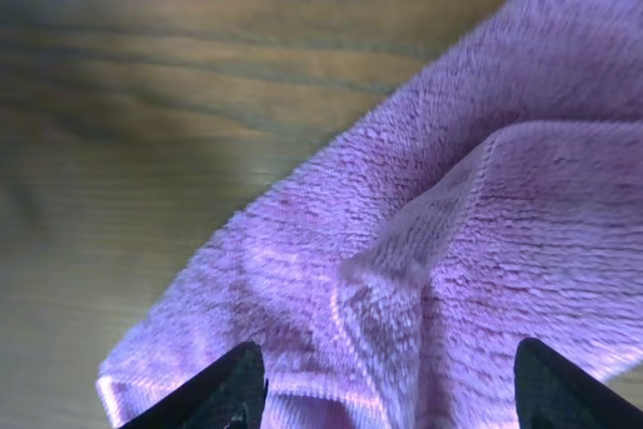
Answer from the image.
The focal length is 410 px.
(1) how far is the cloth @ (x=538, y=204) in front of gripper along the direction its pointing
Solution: Roughly 0.054 meters.
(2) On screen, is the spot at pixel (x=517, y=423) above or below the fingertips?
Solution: Below.
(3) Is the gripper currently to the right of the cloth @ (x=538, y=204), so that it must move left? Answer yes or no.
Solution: No
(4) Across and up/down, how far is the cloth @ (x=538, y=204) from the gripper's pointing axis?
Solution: Right 0.052 meters / up 0.021 meters.
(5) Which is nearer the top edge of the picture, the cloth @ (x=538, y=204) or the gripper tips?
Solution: The cloth @ (x=538, y=204).
